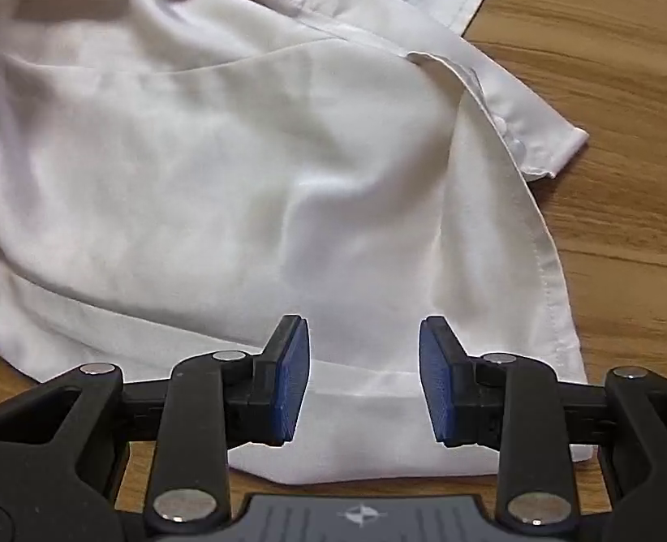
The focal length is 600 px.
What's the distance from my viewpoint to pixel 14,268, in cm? 25
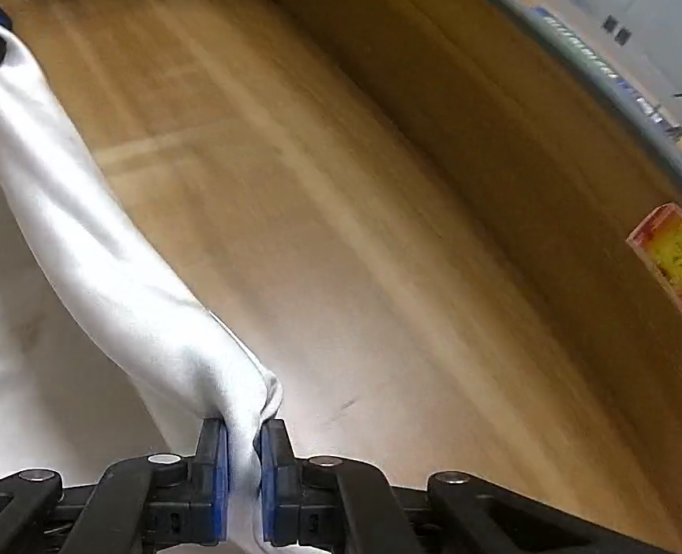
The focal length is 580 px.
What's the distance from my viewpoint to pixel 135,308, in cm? 15
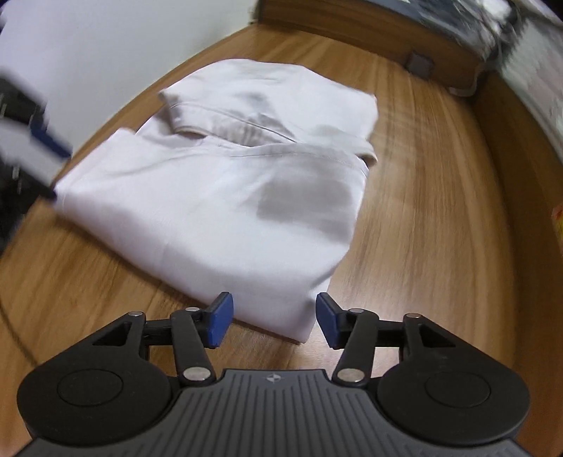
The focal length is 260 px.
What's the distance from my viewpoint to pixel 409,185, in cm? 27
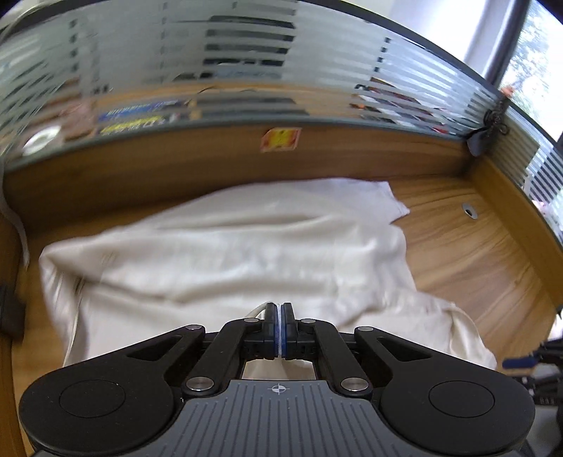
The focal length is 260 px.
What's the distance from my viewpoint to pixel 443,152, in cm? 53
